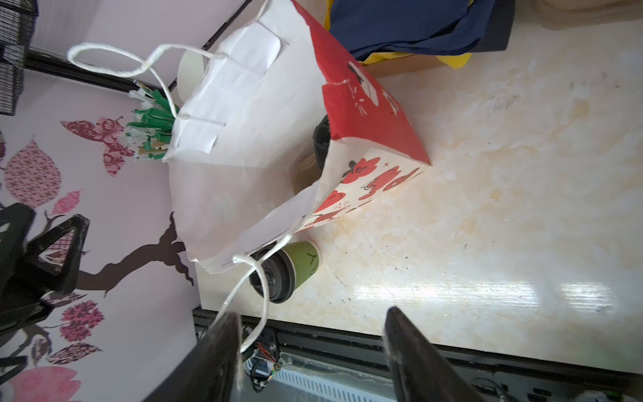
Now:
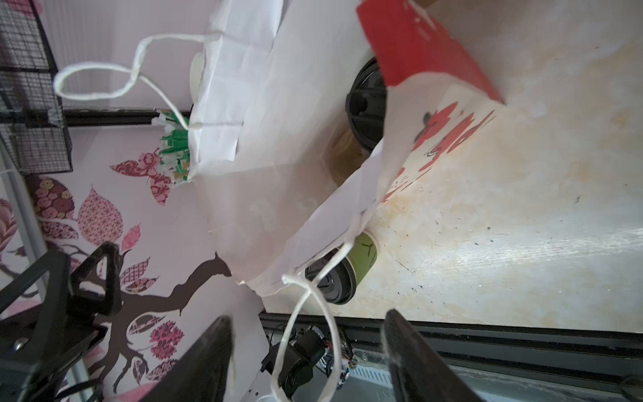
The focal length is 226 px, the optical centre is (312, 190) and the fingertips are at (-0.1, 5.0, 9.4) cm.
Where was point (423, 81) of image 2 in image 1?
[353, 142]
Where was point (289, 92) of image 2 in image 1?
[272, 111]
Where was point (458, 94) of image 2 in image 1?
[380, 153]
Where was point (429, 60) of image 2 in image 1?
[360, 130]
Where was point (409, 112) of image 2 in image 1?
[341, 157]
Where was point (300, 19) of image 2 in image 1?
[291, 62]
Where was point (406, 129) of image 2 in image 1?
[338, 167]
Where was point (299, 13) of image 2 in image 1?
[291, 58]
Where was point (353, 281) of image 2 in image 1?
[292, 283]
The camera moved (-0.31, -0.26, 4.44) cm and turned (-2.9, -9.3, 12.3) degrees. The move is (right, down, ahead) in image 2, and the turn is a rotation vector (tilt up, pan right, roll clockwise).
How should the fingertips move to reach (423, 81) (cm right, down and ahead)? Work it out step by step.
Same point in image 1: (353, 142)
Lens distortion: small
With the camera's turn undone = (353, 142) rotated by (2.9, 9.3, -12.3) degrees = (380, 116)
Disparity in x = 380 - 423 = -43 px
Pixels from centre = 380 - 312 = 68 px
Depth = (focal length * move right - pixels from centre * move ahead) / disparity = (226 * (-0.31) - 68 * 4.44) / (-43) = (-70.06 - 301.92) / (-43) = -371.98 / (-43) = 8.7 cm
Right of the camera: about 4.3 cm
Down from the camera: about -3.9 cm
Offset = (right, down, depth) - fingertips = (4.3, -3.9, 8.7) - (-0.1, 5.0, 9.4) = (4.4, -8.9, -0.7) cm
Between the fingers? no
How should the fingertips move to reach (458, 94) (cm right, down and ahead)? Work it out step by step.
Same point in image 1: (380, 153)
Lens distortion: small
With the camera's turn undone = (380, 153) rotated by (2.9, 9.3, -12.3) degrees = (411, 120)
Disparity in x = 411 - 458 = -47 px
Pixels from centre = 411 - 312 = 99 px
Depth = (focal length * move right - pixels from centre * move ahead) / disparity = (226 * (-0.31) - 99 * 4.44) / (-47) = (-70.06 - 439.56) / (-47) = -509.62 / (-47) = 10.8 cm
Right of the camera: about 7.0 cm
Down from the camera: about -4.3 cm
Offset = (right, down, depth) - fingertips = (7.0, -4.3, 10.8) - (-0.1, 5.0, 9.4) = (7.1, -9.3, 1.4) cm
Between the fingers? no
